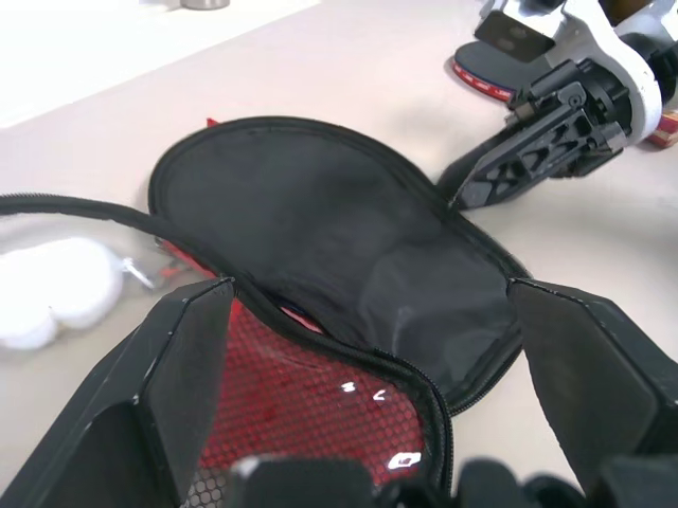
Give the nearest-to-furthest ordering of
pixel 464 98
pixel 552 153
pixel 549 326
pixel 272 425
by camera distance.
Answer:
pixel 549 326 < pixel 272 425 < pixel 552 153 < pixel 464 98

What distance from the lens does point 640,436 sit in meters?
0.061

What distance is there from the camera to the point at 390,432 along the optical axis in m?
0.166

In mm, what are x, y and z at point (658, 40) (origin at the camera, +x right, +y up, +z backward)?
(176, 115, -226)

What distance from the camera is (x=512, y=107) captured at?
250mm

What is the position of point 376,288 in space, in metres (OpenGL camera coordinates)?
(0.022, -0.021, -0.235)

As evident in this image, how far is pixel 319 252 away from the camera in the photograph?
0.805 ft

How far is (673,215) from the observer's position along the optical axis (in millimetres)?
313

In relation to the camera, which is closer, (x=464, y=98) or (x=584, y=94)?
(x=584, y=94)

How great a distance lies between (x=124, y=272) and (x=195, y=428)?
163 mm

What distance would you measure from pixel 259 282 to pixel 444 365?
0.334ft

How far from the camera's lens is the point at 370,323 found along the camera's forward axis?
0.708ft

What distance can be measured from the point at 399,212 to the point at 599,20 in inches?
5.78

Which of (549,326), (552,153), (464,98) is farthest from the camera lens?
(464,98)

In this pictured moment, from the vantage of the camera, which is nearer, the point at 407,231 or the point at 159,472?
the point at 159,472

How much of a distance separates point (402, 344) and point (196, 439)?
14.9 centimetres

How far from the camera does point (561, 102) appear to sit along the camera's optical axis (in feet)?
0.717

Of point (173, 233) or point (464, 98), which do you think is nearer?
point (173, 233)

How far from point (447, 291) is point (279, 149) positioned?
15.3 centimetres

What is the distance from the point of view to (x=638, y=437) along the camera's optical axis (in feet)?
0.201

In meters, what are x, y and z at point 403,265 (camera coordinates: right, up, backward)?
(0.040, -0.008, -0.249)

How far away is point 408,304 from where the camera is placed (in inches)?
9.05

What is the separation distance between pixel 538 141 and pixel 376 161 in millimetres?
111
